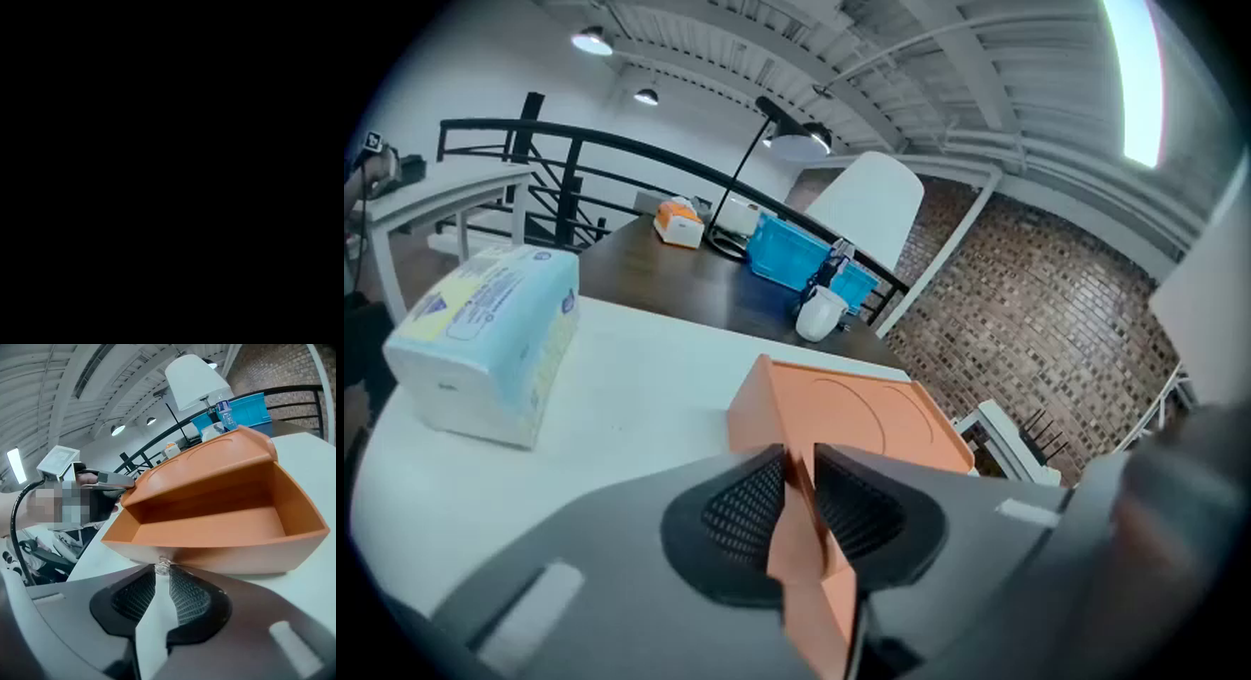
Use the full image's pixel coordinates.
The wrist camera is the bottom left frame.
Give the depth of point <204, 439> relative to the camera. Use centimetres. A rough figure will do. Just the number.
31
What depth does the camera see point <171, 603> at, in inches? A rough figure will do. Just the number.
4
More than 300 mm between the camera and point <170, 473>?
no
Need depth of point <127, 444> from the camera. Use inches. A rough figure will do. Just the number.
159
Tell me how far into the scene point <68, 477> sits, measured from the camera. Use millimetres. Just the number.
124
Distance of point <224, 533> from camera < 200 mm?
yes
